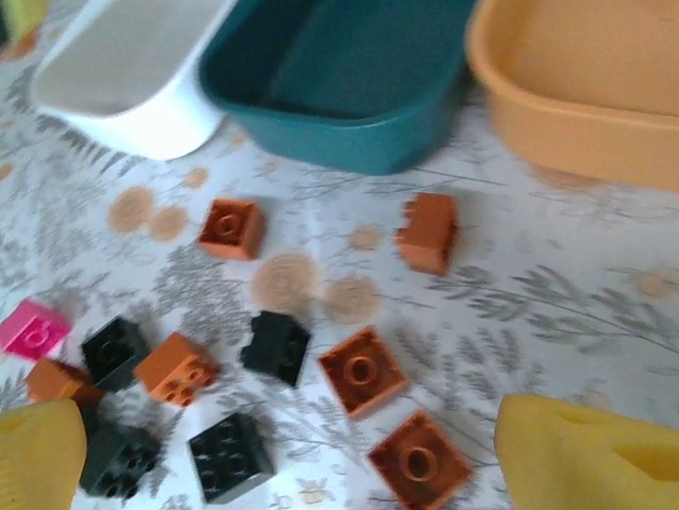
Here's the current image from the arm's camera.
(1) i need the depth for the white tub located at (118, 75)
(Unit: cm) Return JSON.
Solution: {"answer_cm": 43.6}
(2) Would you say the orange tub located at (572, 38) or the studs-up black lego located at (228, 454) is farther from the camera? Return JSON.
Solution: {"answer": "orange tub"}
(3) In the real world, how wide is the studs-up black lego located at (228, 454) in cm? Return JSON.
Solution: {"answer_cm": 3.4}
